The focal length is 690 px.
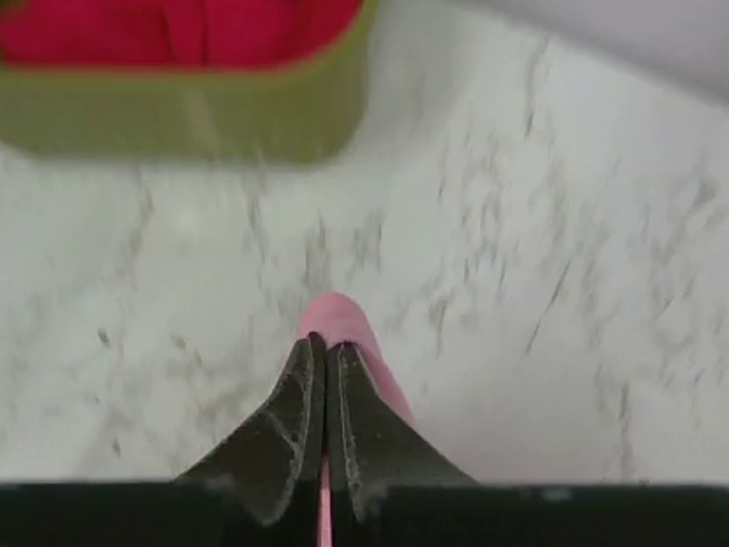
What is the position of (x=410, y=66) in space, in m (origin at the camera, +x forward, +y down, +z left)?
(0.614, -0.185, -0.041)

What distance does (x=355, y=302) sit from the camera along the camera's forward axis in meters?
0.537

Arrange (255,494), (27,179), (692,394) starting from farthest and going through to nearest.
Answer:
(27,179), (692,394), (255,494)

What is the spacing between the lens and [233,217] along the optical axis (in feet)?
1.896

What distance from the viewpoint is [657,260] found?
545 mm

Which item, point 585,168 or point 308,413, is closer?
point 308,413

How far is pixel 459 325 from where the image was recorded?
0.537 metres

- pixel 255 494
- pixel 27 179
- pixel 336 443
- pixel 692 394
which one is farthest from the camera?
pixel 27 179

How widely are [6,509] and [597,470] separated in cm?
51.6

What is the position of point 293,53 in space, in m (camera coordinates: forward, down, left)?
(0.581, -0.187, 0.060)

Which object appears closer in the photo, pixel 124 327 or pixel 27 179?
pixel 124 327

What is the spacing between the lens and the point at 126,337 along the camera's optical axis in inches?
21.64

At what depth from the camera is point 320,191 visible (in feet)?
1.906

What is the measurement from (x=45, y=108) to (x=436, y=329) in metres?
0.330

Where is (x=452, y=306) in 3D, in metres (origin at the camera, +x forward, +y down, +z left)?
(0.543, 0.025, -0.068)

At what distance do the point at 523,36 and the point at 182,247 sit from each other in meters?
0.353

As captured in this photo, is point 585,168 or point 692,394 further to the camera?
point 585,168

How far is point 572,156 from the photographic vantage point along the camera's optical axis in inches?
22.71

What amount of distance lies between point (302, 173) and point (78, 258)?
0.667 feet

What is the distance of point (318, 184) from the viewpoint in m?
0.583

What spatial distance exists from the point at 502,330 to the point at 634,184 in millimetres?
165

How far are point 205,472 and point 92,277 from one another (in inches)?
20.85

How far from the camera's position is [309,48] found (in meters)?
0.580
